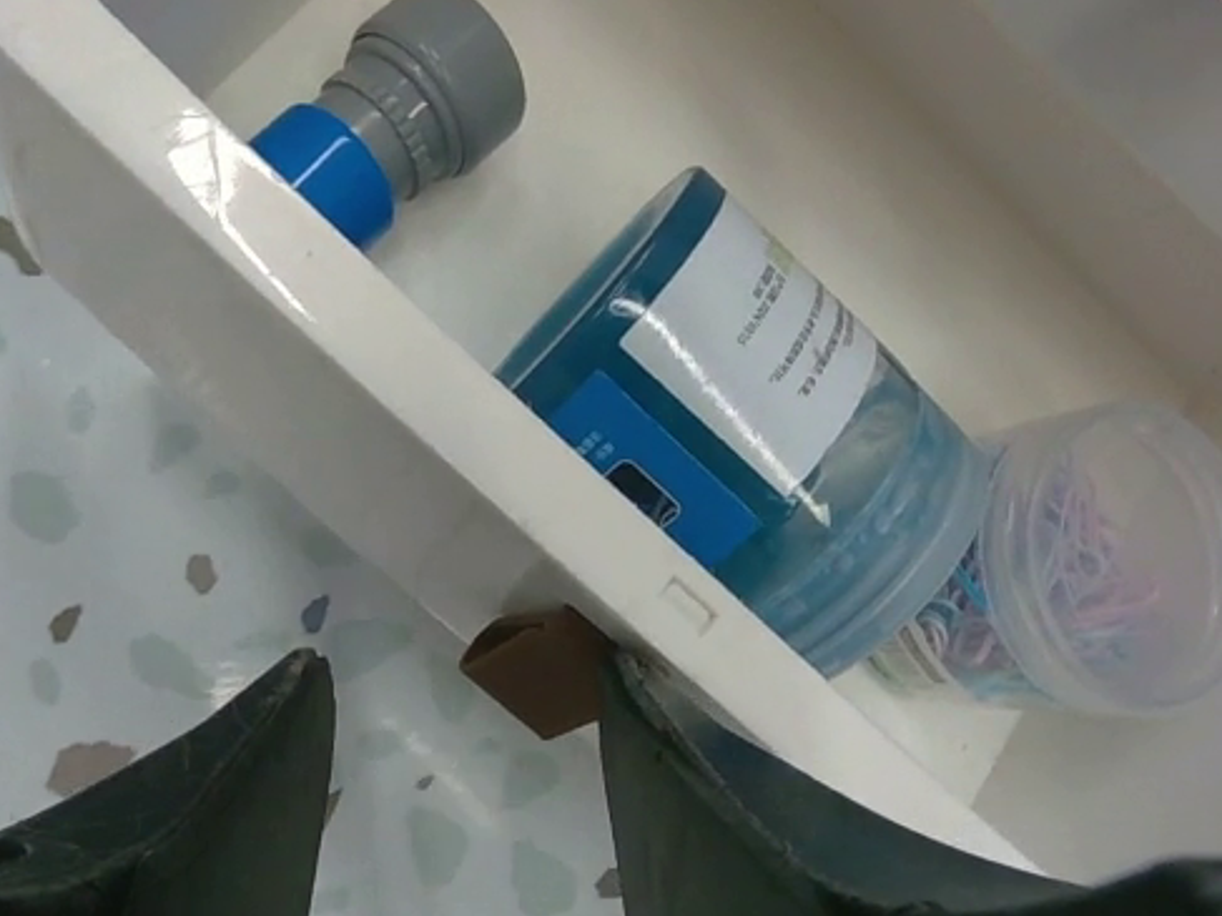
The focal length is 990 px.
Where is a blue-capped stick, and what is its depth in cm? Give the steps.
Location: (390, 114)
Endpoints: (347, 59), (461, 172)
Size in pixels = √((461 − 347)² + (172 − 59)²) = 161 px
Physical size ≈ 2.8 cm
Depth = focal length × physical size / size in pixels = 990 × 2.8 / 161 = 17.2 cm
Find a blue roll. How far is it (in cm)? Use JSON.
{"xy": [754, 415], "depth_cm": 14.7}
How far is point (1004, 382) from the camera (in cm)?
24.4
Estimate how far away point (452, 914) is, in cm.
26.6
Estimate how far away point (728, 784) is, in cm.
9.2
